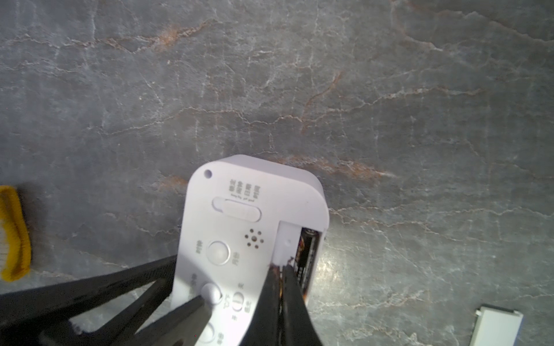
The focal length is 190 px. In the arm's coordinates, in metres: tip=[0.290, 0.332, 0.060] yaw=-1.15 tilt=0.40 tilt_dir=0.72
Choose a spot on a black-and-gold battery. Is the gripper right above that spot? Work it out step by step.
Black-and-gold battery: pixel (307, 254)
Where the gripper would land: (287, 234)
Error right in the picture: about 0.013 m
Error up in the picture: about 0.010 m (measured in the arm's xy plane; from this camera angle, the point appears below the landing spot)
Picture right, in the arm's axes = (cos(yaw), sin(yaw)) = (cos(-1.15), sin(-1.15)) = (0.408, -0.913)
Picture up, in the arm's axes = (-sin(yaw), cos(yaw)) = (0.913, 0.408)
Move = error right * picture right + error up * picture up = 0.013 * (0.408, -0.913) + 0.010 * (0.913, 0.408) = (0.014, -0.008) m
Target = tip + move = (0.290, 0.332) + (0.014, -0.008) = (0.304, 0.324) m
Distance to move = sqrt(0.014^2 + (-0.008)^2) = 0.016 m
Lined up (within 0.02 m)? 0.016 < 0.02, so yes
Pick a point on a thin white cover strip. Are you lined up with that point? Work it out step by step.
Thin white cover strip: pixel (497, 326)
Where the gripper would land: (287, 234)
Error right in the picture: about 0.144 m
Error up in the picture: about -0.052 m
Picture right, in the arm's axes = (cos(yaw), sin(yaw)) = (cos(-1.15), sin(-1.15)) = (0.408, -0.913)
Picture up, in the arm's axes = (-sin(yaw), cos(yaw)) = (0.913, 0.408)
Move = error right * picture right + error up * picture up = 0.144 * (0.408, -0.913) + (-0.052) * (0.913, 0.408) = (0.011, -0.153) m
Target = tip + move = (0.290, 0.332) + (0.011, -0.153) = (0.301, 0.179) m
Distance to move = sqrt(0.011^2 + (-0.153)^2) = 0.153 m
Lined up (within 0.02 m)? 0.153 >= 0.02, so no
